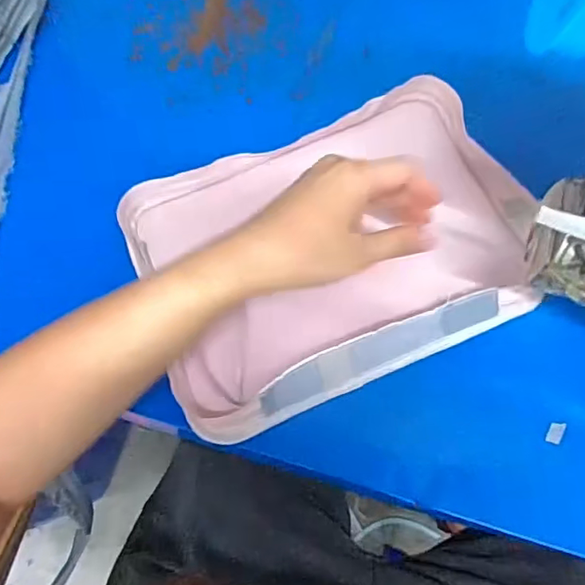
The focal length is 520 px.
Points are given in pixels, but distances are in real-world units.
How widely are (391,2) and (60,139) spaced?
36.2 cm

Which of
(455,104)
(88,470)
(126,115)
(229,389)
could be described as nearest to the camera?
(229,389)

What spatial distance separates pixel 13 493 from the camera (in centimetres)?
31.1

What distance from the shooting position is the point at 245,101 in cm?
53.7

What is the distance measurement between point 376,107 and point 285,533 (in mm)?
402

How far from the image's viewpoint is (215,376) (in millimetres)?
412

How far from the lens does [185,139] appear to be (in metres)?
0.532

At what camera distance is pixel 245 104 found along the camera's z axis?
1.762 ft

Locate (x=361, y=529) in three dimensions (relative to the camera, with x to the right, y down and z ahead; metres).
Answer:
(0.139, 0.479, 1.059)

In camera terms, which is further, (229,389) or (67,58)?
(67,58)

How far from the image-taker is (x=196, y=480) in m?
0.516

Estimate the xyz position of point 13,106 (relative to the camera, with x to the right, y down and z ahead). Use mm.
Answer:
(-282, -188, 529)

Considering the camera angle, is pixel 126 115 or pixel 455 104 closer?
pixel 455 104

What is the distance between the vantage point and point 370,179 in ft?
1.069

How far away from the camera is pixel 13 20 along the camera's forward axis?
54.0cm

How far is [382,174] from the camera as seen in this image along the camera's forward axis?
1.086ft

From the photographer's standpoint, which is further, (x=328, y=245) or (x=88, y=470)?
(x=88, y=470)

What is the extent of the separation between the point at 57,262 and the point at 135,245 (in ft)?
0.364

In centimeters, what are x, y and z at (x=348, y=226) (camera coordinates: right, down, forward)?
(3.5, -4.1, 32.8)

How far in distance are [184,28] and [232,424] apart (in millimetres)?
413

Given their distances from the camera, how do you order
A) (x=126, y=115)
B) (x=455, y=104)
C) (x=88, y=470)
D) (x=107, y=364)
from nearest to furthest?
1. (x=107, y=364)
2. (x=455, y=104)
3. (x=126, y=115)
4. (x=88, y=470)

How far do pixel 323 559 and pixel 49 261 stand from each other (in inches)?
15.09

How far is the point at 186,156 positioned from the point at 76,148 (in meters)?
0.107
